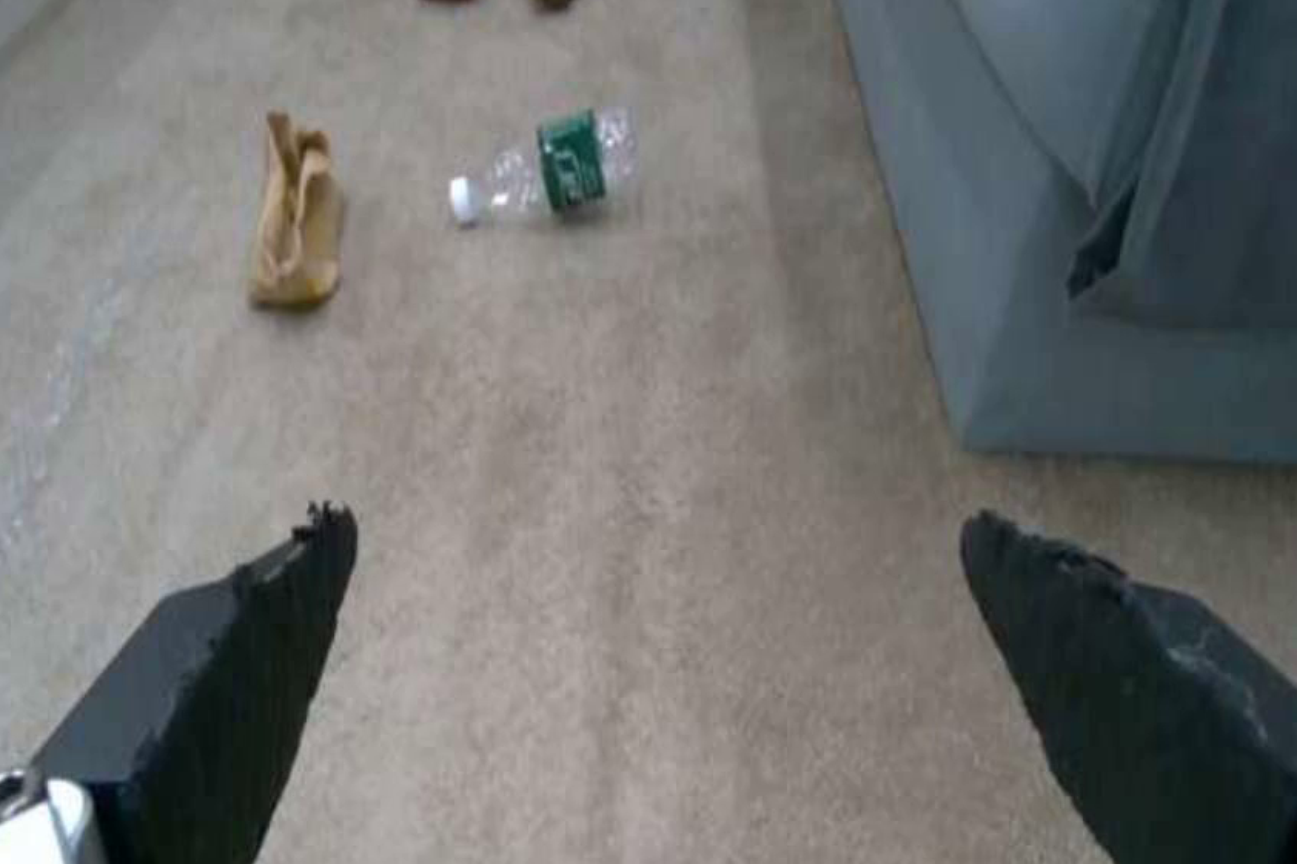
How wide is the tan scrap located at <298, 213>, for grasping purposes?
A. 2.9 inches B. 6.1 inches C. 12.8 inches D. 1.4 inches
A. 2.9 inches
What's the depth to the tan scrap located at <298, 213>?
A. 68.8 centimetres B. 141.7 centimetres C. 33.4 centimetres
A. 68.8 centimetres
